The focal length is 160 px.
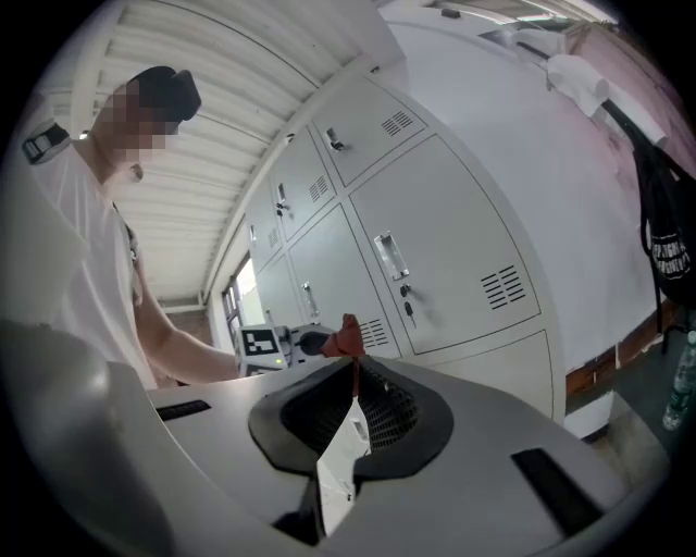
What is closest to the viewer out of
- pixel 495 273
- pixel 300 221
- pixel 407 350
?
pixel 495 273

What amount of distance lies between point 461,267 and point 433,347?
0.165 m

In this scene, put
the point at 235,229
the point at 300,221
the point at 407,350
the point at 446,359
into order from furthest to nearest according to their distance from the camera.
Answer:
the point at 235,229 → the point at 300,221 → the point at 407,350 → the point at 446,359

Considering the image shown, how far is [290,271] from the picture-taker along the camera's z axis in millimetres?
546

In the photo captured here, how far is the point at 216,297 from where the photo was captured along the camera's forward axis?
3540 millimetres

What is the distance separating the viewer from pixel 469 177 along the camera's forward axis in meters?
0.246

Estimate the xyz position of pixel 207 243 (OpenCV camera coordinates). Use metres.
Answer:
(-2.564, -0.602, 2.359)

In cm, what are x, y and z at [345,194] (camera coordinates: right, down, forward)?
(-1.5, -22.0, 41.1)

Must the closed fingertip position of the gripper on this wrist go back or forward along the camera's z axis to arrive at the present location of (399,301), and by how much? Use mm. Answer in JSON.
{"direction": "forward", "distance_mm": 229}

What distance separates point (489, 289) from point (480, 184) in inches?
7.70

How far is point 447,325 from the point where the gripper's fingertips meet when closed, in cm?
26.1

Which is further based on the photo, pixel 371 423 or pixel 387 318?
pixel 387 318

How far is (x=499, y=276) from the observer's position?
22.8 centimetres

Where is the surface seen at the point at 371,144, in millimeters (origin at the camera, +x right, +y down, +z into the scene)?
(54, -349, 362)

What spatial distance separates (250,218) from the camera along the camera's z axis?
0.761 metres

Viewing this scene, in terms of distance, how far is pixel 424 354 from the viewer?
302 mm

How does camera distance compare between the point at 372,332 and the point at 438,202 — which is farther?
the point at 372,332

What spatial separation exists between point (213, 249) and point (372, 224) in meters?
3.541

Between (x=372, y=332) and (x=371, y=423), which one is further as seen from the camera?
(x=372, y=332)

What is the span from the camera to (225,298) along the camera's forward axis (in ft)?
12.175

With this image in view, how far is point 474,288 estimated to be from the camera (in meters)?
0.253

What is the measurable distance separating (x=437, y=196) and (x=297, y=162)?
20.80 inches

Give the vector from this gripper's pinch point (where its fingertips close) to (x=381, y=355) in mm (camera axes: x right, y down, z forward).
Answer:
(77, 129, 251)

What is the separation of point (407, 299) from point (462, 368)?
17.7 cm

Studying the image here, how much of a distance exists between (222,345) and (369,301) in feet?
15.454

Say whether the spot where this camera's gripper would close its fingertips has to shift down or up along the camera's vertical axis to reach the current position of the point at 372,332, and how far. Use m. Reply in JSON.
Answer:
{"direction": "down", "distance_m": 0.077}

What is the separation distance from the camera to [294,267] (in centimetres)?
53.5
